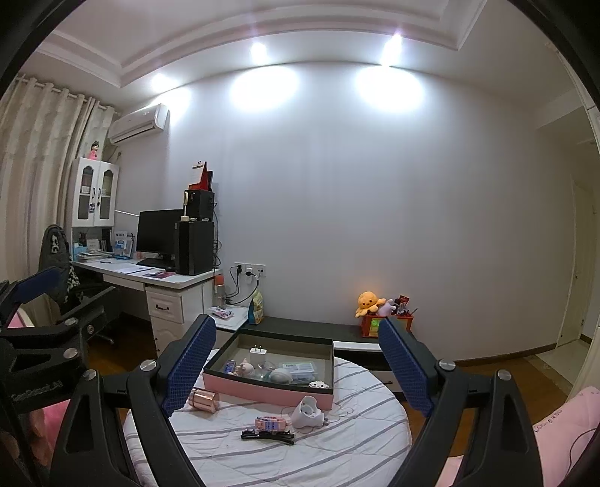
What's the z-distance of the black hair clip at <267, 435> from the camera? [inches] around 12.1in
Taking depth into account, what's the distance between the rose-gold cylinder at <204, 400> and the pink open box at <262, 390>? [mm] around 118mm
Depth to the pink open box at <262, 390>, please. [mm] around 404mm
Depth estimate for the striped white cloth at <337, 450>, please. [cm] around 27.9cm
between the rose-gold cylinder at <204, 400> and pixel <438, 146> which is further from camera pixel <438, 146>
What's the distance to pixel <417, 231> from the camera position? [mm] around 1469mm
